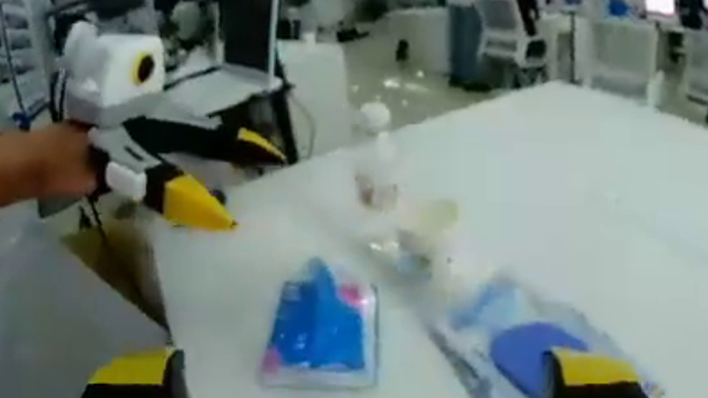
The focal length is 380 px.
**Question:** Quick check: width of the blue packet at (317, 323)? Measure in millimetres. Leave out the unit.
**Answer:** 103

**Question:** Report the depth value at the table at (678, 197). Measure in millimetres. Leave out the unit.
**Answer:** 469

